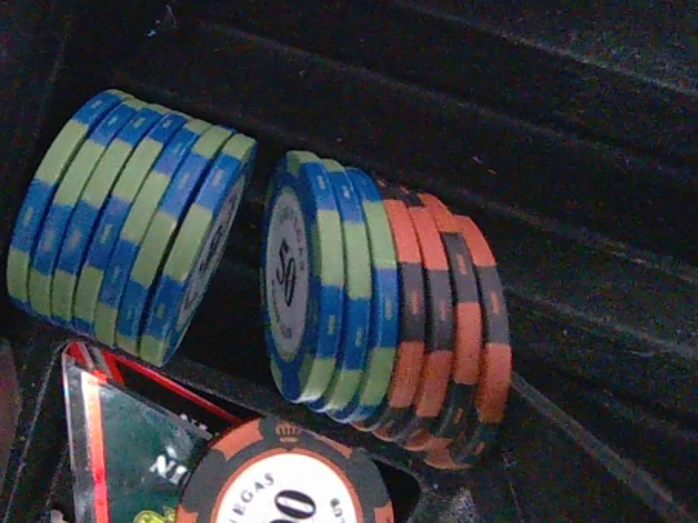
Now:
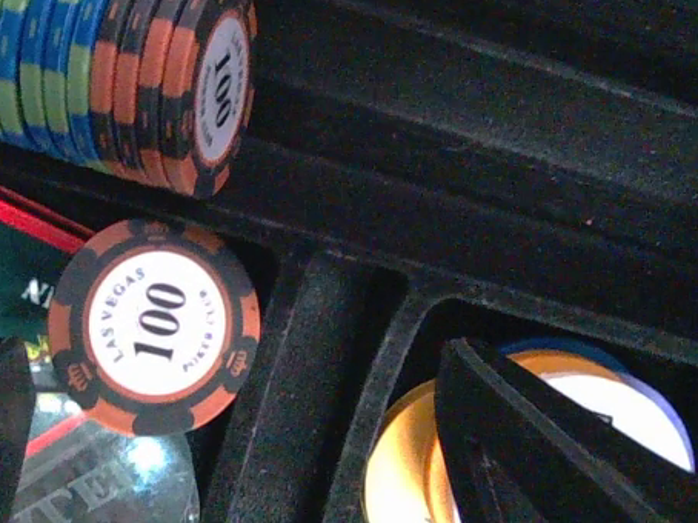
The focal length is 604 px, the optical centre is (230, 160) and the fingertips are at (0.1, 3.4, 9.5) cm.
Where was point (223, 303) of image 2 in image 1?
[355, 514]
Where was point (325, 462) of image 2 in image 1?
out of view
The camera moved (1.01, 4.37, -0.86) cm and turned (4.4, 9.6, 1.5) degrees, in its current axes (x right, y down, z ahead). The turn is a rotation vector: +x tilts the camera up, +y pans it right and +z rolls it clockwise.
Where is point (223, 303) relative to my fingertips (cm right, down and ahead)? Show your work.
In image 1: (355, 514)
Lens distortion: small
Corrected for the turn = (355, 514) rotated by (-4.4, -9.6, -1.5) degrees = (266, 568)
Parallax in y = 568 - 303 = 265 px
Pixels from centre = 568 - 160 = 408 px
Depth = (focal length × move down - pixels from centre × move ahead) / parallax = (604 × 4.37 - 408 × (-0.86)) / 265 = (2639.48 - (-350.88)) / 265 = 2990.36 / 265 = 11.3 cm
Right of the camera = (x - centre x) × depth / focal length = (223 - 230) × 11.3 / 604 = -0.1 cm
Down from the camera = (y - centre y) × depth / focal length = (303 - 160) × 11.3 / 604 = 2.7 cm
Offset = (right, down, depth) - fingertips = (-0.1, 2.7, 11.3) - (0.1, 3.4, 9.5) = (-0.2, -0.7, 1.8) cm
Would closing now pinch that exact spot? no
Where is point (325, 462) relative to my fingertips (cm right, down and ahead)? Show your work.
In image 1: out of view, so can't triangulate
Estimated depth ≈ 11.8 cm
Right of the camera = (x - centre x) × depth / focal length = (325 - 230) × 11.8 / 604 = 1.9 cm
Down from the camera = (y - centre y) × depth / focal length = (462 - 160) × 11.8 / 604 = 5.9 cm
Offset = (right, down, depth) - fingertips = (1.9, 5.9, 11.8) - (0.1, 3.4, 9.5) = (1.8, 2.5, 2.3) cm
Would closing now pinch that exact spot? no
